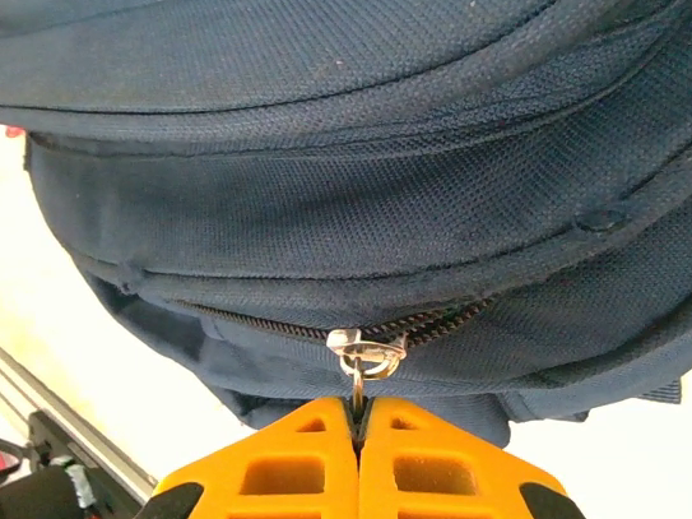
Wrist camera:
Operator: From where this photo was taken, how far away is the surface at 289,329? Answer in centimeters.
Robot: 11.0 centimeters.
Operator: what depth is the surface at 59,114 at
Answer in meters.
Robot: 0.113 meters.
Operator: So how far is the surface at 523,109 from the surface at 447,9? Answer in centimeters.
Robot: 2.0 centimeters.
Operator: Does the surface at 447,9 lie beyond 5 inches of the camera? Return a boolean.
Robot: False
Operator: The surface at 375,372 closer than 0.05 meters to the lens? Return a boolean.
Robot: False
